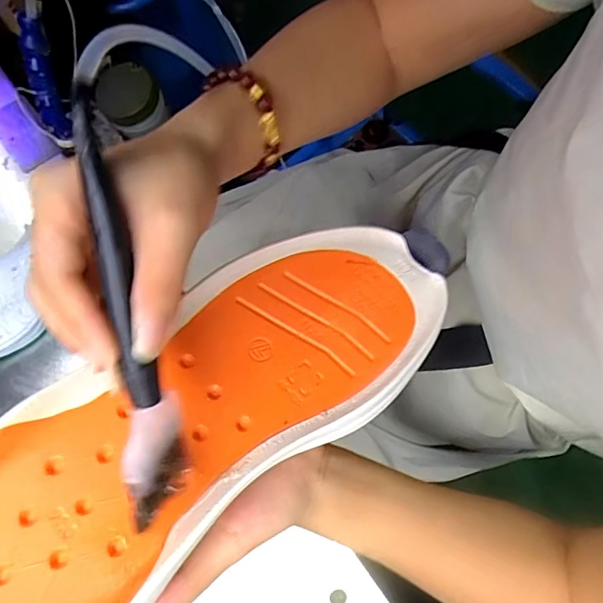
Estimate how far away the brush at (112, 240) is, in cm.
19.2
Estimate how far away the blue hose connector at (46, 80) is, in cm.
46.0
